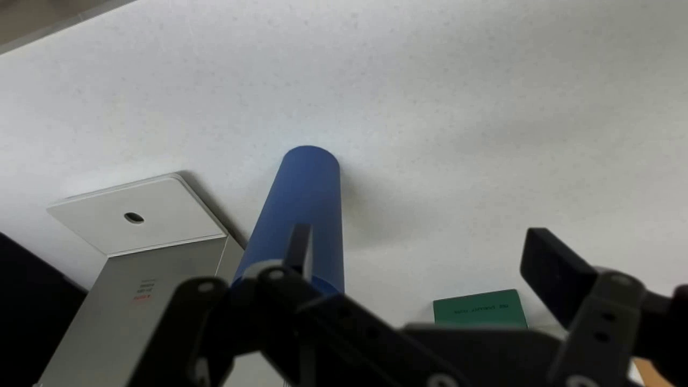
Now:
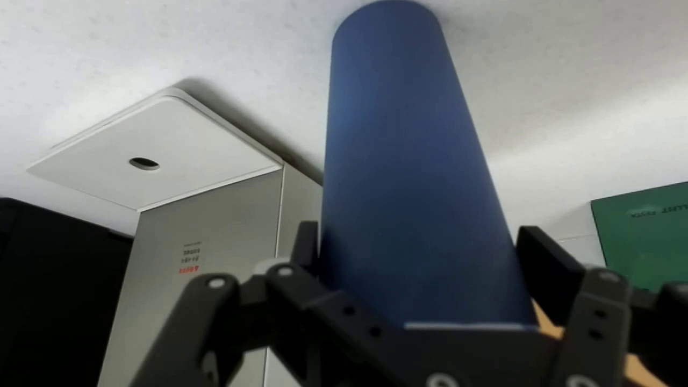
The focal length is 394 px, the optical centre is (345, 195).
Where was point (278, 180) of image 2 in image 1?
[222, 244]
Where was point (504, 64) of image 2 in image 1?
[362, 195]
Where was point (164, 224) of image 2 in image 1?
[127, 267]
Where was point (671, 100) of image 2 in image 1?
[454, 231]
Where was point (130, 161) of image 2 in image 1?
[125, 215]
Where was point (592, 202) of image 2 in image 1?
[434, 301]
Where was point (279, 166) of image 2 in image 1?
[225, 235]
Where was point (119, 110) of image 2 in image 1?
[132, 181]
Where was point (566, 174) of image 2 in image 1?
[413, 276]
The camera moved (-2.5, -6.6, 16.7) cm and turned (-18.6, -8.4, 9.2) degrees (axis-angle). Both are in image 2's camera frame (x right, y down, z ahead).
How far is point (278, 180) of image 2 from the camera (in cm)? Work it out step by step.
Same point in image 1: (222, 244)
Lens distortion: small
Corrected for the turn = (222, 244) rotated by (18.6, 8.4, -9.2) degrees = (282, 130)
Shift in y = 130 − 180 = -50 px
Pixels from centre = 130 − 195 = -65 px
Depth = (focal length × move down − pixels from centre × move ahead) / shift = (394 × (-6.6) − (-65) × 16.7) / (-50) = (-2600.4 − (-1085.5)) / (-50) = -1514.9 / (-50) = 30.3 cm
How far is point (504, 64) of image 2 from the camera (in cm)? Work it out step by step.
Same point in image 1: (362, 195)
Lens distortion: small
Corrected for the turn = (362, 195) rotated by (18.6, 8.4, -9.2) degrees = (412, 54)
Shift in x = 412 − 504 = -92 px
Pixels from centre = 412 − 345 = 67 px
Depth = (focal length × move right − pixels from centre × move ahead) / shift = (394 × (-2.5) − 67 × 16.7) / (-92) = (-985 − 1118.9) / (-92) = -2103.9 / (-92) = 22.9 cm
